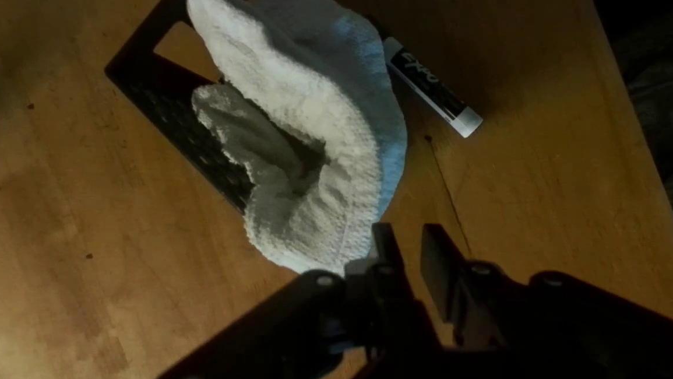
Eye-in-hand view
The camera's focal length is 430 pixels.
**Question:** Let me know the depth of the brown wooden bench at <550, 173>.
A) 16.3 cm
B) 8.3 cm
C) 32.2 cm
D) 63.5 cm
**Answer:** C)

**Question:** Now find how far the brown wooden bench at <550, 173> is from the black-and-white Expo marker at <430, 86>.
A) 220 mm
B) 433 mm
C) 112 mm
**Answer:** C)

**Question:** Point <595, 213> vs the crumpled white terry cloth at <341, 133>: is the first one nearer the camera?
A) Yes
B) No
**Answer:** B)

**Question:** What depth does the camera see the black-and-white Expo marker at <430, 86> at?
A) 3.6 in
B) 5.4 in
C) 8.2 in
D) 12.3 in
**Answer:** D)

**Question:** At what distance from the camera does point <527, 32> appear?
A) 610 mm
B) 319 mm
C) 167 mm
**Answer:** B)

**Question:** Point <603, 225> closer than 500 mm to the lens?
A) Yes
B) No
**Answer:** A)

